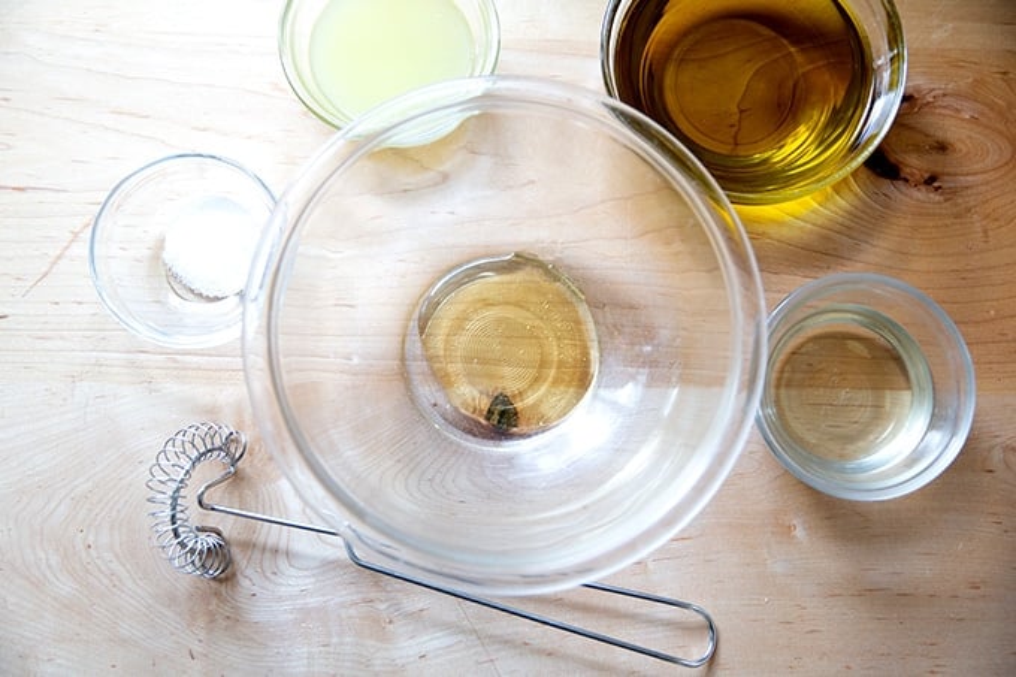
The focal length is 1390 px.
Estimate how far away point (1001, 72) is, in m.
0.53
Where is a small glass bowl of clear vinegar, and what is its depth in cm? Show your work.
Position in the image: (865, 387)
Edges: (832, 277), (898, 495)
Size in pixels = √((898 - 832)² + (495 - 277)²) = 228 px
Physical size ≈ 8.6 cm
Depth = focal length · physical size / size in pixels = 1390 · 8.6 / 228 = 52.4 cm
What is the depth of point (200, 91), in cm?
53.1
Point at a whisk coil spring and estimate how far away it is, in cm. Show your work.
Position in the image: (177, 499)
Edges: (186, 573), (197, 423)
Size in pixels = √((197 - 186)² + (573 - 423)²) = 150 px
Physical size ≈ 5.6 cm
Depth = focal length · physical size / size in pixels = 1390 · 5.6 / 150 = 51.9 cm
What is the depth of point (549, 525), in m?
0.48
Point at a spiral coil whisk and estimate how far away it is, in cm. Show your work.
Position in the image: (218, 558)
Edges: (147, 481), (711, 656)
Size in pixels = √((711 - 147)² + (656 - 481)²) = 591 px
Physical size ≈ 22.0 cm
Depth = focal length · physical size / size in pixels = 1390 · 22.0 / 591 = 51.7 cm
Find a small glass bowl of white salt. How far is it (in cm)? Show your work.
Position in the image: (180, 248)
Edges: (145, 338), (215, 156)
Size in pixels = √((215 - 145)² + (338 - 156)²) = 195 px
Physical size ≈ 7.5 cm
Depth = focal length · physical size / size in pixels = 1390 · 7.5 / 195 = 53.5 cm
